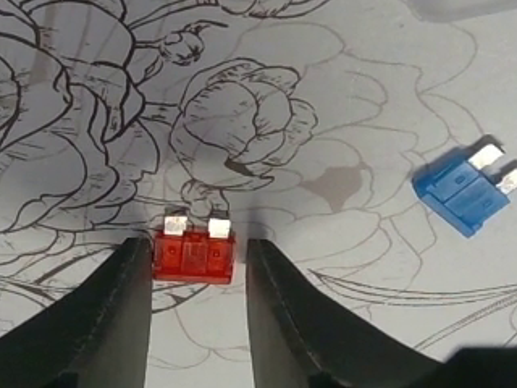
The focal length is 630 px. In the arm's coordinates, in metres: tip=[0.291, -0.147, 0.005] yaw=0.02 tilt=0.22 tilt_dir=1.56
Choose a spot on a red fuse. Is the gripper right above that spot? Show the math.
Red fuse: at (191, 253)
Where the gripper would land: (177, 249)
Error right in the image ≈ 0.004 m
Error up in the image ≈ 0.000 m
Image right, in the arm's axes = (cos(yaw), sin(yaw)) = (cos(0.02), sin(0.02)) = (1.000, 0.020)
Image up, in the arm's axes = (-sin(yaw), cos(yaw)) = (-0.020, 1.000)
Move = error right * image right + error up * image up = 0.004 * (1.000, 0.020) + 0.000 * (-0.020, 1.000) = (0.004, 0.000) m
Target = tip + move = (0.291, -0.147) + (0.004, 0.000) = (0.295, -0.147) m
Distance to move = sqrt(0.004^2 + 0.000^2) = 0.004 m
Lined up (within 0.02 m)? 0.004 < 0.02, so yes
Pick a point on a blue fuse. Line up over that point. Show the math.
Blue fuse: at (456, 186)
Where the gripper would land: (177, 249)
Error right in the image ≈ 0.060 m
Error up in the image ≈ 0.021 m
Image right, in the arm's axes = (cos(yaw), sin(yaw)) = (cos(0.02), sin(0.02)) = (1.000, 0.020)
Image up, in the arm's axes = (-sin(yaw), cos(yaw)) = (-0.020, 1.000)
Move = error right * image right + error up * image up = 0.060 * (1.000, 0.020) + 0.021 * (-0.020, 1.000) = (0.060, 0.022) m
Target = tip + move = (0.291, -0.147) + (0.060, 0.022) = (0.351, -0.125) m
Distance to move = sqrt(0.060^2 + 0.022^2) = 0.064 m
Lined up before the move (within 0.02 m)? 0.064 >= 0.02, so no
